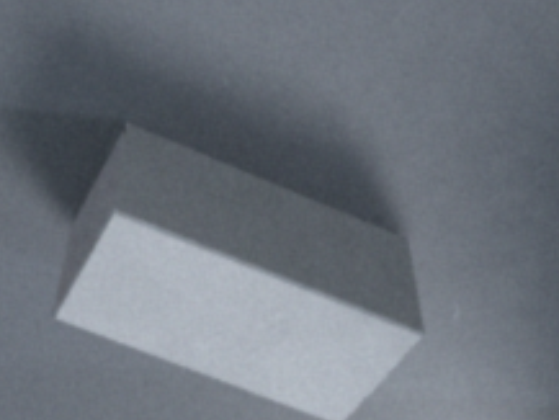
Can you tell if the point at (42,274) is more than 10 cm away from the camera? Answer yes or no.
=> Yes
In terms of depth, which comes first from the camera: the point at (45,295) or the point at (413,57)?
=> The point at (413,57)
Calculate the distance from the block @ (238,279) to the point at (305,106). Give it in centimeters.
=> 3.1 cm
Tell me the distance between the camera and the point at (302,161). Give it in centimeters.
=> 17.9 cm
